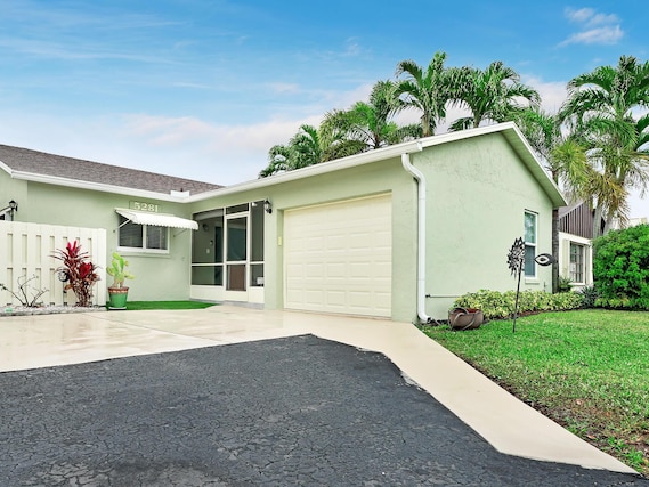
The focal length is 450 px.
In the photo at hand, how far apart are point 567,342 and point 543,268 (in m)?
7.21

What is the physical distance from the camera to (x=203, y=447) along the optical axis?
8.33 feet

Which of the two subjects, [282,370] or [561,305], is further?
[561,305]

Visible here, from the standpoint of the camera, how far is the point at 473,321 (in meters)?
7.50

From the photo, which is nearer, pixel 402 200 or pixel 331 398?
pixel 331 398

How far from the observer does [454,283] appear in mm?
9277

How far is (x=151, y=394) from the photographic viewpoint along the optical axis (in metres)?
3.46

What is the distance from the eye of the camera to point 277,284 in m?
10.8

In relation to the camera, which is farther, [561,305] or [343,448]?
[561,305]

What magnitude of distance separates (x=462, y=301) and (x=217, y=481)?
7180 millimetres

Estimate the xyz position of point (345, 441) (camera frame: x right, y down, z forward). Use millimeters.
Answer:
(122, 1191, 2709)

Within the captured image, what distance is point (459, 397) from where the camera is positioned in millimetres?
3739

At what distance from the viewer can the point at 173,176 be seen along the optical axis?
56.4 feet

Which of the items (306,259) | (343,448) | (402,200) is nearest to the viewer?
(343,448)

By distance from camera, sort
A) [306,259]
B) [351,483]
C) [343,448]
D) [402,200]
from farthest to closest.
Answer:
[306,259] → [402,200] → [343,448] → [351,483]

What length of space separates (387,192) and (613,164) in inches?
367

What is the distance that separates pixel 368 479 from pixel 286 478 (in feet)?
1.34

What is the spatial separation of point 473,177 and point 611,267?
4.98 meters

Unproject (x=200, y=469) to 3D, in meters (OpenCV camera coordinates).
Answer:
(-0.63, 1.15, 2.27)

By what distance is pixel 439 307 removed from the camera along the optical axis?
877 cm

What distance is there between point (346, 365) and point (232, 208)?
830 centimetres

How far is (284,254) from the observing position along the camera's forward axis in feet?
35.5

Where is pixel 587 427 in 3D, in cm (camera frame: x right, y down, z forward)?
(181, 126, 316)
